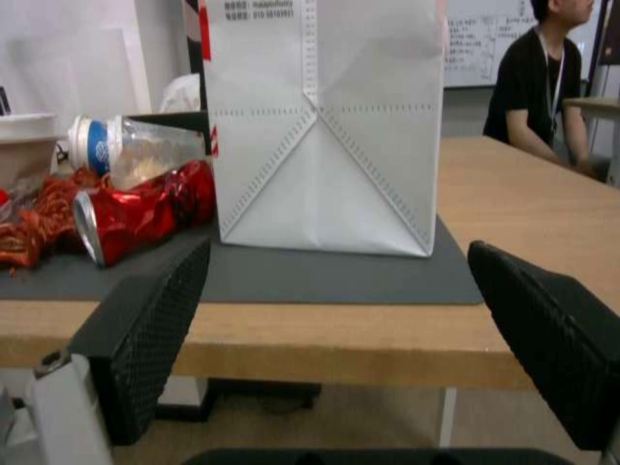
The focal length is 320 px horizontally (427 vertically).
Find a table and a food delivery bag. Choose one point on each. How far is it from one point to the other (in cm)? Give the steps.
Table: at (529, 193), depth ≈ 37.6 cm
Food delivery bag: at (323, 130), depth ≈ 26.1 cm
Gap in the image plane ≈ 25.5 cm
Depth gap = 37.6 - 26.1 = 11.5 cm
Straight-line distance = √(gap in the image plane² + depth gap²) = √(25.5² + 11.5²) = 28.0 cm
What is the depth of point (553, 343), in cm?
8.1
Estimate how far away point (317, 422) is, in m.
1.089
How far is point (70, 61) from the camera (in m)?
0.806
